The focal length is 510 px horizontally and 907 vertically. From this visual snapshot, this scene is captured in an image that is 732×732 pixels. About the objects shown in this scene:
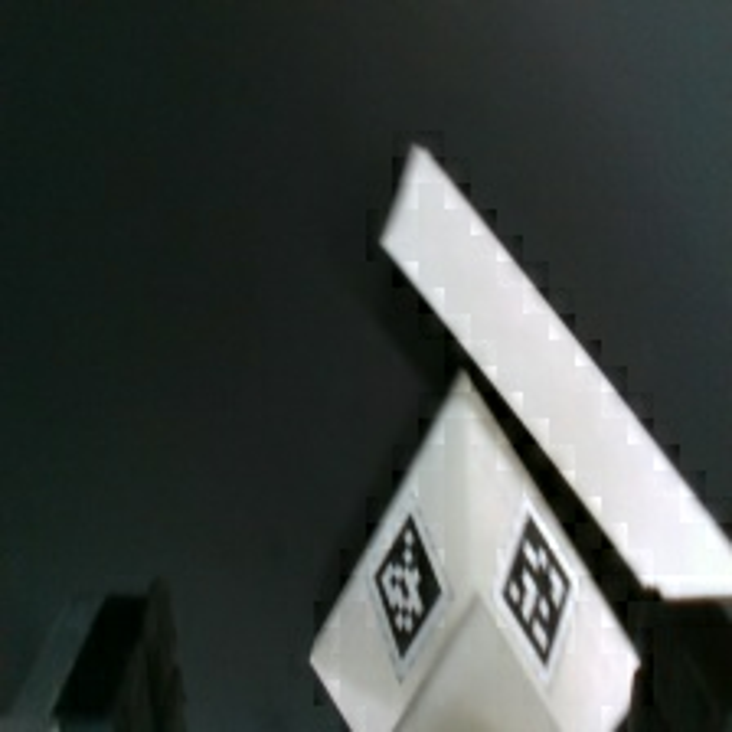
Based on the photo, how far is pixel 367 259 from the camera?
0.614ft

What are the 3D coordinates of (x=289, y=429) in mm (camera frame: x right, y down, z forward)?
(-32, 15, 198)

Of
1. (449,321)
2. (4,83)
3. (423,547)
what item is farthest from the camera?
(4,83)

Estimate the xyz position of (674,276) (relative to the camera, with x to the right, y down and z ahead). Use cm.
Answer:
(10.1, -1.6, 17.3)

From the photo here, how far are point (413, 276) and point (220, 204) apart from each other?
8.1 cm

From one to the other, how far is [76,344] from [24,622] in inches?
3.04

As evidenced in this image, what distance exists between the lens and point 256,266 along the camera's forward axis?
19.4 cm

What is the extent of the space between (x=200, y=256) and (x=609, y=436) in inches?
5.74

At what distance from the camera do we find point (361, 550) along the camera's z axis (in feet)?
0.650

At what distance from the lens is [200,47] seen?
0.618 feet

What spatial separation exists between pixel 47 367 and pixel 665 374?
0.234 meters

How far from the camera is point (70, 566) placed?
0.715 ft

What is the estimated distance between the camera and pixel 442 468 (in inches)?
6.93

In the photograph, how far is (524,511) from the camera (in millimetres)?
172

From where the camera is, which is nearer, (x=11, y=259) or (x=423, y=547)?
(x=423, y=547)

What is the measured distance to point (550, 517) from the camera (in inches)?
6.88

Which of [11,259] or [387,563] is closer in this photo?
[387,563]

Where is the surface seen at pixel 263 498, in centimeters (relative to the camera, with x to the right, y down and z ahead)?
(-4.2, 3.0, 20.2)

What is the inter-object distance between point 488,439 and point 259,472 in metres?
0.088

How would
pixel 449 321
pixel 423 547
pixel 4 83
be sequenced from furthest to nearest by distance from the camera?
pixel 4 83 > pixel 423 547 > pixel 449 321

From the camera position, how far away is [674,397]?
17.6 centimetres

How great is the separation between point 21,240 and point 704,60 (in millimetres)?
251

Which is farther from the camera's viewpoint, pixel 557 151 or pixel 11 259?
pixel 11 259
